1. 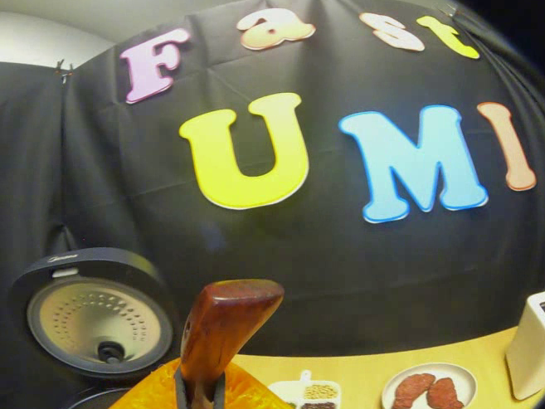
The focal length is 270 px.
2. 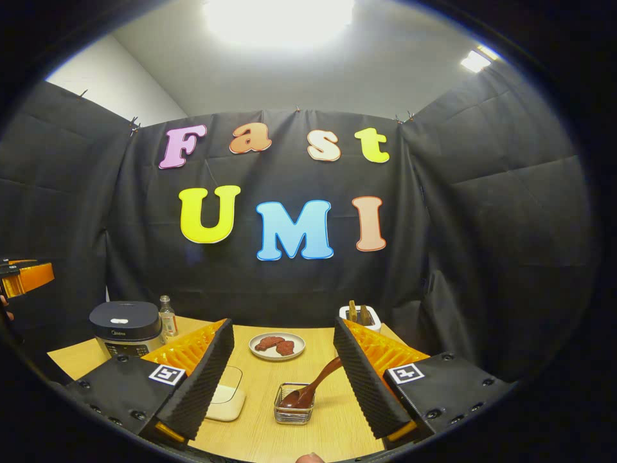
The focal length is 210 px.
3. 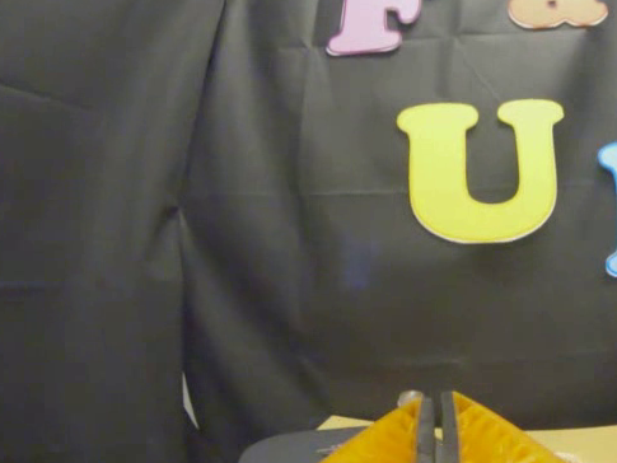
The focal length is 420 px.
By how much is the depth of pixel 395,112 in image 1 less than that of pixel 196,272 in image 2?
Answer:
25.2 cm.
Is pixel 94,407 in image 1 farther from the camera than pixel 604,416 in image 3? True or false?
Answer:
False.
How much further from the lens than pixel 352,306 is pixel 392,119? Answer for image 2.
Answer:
57.3 cm.
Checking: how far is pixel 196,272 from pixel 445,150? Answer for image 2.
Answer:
141.2 cm.
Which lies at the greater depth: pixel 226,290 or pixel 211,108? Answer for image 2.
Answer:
Pixel 211,108.
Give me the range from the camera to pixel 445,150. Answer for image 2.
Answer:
75.1 cm.
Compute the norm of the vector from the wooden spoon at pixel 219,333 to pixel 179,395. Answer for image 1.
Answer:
4.2 cm.
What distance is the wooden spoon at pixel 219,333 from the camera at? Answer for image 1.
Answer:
7.5 cm.
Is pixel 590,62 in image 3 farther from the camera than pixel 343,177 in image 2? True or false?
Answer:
False.
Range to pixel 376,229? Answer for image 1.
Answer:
62.7 cm.
